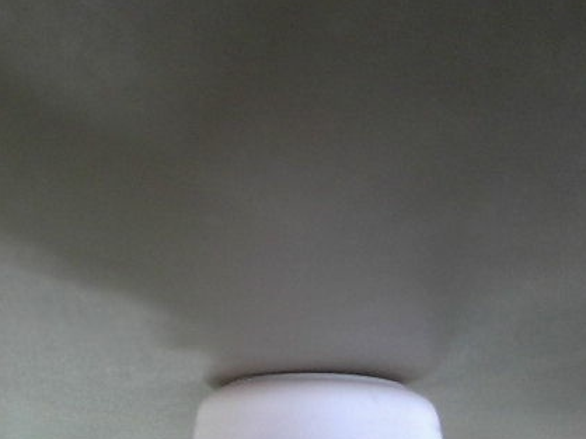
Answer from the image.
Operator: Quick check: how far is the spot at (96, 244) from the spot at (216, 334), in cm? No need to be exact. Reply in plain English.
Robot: Measured point to point, the spot at (96, 244) and the spot at (216, 334) are 4 centimeters apart.
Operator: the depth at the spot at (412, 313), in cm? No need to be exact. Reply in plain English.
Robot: The spot at (412, 313) appears at a camera distance of 10 centimeters.
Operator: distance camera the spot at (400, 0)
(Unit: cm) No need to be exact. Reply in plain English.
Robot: The spot at (400, 0) sits 4 centimeters from the camera.
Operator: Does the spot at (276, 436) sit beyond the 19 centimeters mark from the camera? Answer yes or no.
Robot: No.
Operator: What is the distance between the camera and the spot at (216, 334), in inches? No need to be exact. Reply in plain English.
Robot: The estimated depth of the spot at (216, 334) from the camera is 4 inches.
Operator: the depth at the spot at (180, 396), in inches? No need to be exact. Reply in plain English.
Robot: Measured from the camera, the spot at (180, 396) is 7 inches away.
